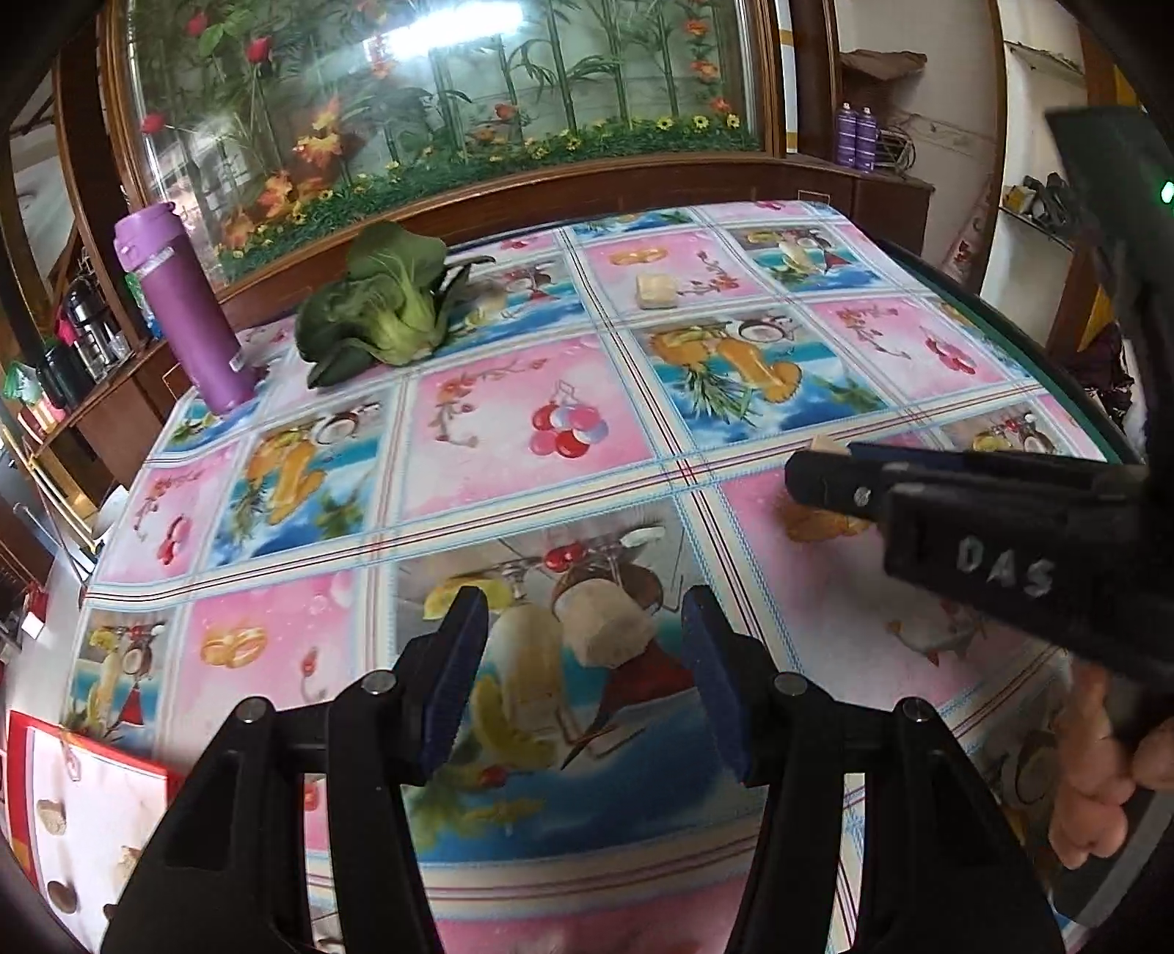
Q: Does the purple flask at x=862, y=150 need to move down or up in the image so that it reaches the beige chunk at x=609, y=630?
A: Down
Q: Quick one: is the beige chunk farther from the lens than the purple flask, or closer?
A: Closer
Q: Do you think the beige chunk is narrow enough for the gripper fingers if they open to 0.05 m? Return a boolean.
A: True
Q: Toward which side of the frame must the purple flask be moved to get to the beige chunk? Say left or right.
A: Left
